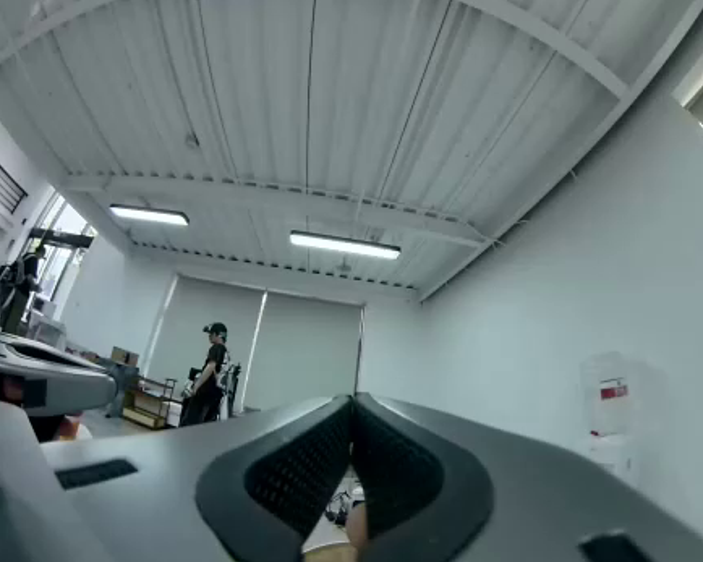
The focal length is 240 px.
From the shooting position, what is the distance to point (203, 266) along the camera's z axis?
3846 millimetres

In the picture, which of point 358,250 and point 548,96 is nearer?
point 548,96

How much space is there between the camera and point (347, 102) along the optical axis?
4.769 ft

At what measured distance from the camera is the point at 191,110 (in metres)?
1.527

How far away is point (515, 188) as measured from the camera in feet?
6.153

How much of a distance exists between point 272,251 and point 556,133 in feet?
11.574

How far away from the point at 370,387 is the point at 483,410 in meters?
1.774

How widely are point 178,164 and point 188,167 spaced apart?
11.5cm

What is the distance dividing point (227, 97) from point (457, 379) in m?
3.617

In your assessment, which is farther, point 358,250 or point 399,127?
point 358,250

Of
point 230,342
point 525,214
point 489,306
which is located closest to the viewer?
point 525,214

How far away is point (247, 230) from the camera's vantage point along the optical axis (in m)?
3.066

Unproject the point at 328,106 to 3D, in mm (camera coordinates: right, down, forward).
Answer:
(-170, -1220, 1491)

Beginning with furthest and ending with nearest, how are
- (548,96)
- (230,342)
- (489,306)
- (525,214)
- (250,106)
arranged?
(230,342) → (489,306) → (525,214) → (250,106) → (548,96)

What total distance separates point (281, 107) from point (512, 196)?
6.934 feet

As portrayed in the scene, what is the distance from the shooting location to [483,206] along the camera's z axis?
216.5cm

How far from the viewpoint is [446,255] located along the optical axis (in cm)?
304.4

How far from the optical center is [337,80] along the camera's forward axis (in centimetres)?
130.8

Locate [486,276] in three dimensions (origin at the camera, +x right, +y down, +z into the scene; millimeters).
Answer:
(1520, -51, 2543)

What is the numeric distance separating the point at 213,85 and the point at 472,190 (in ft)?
7.470

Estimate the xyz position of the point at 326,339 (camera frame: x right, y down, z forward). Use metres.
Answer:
(-0.399, 0.925, 3.822)

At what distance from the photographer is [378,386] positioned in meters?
3.566

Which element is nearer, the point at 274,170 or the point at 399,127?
the point at 399,127
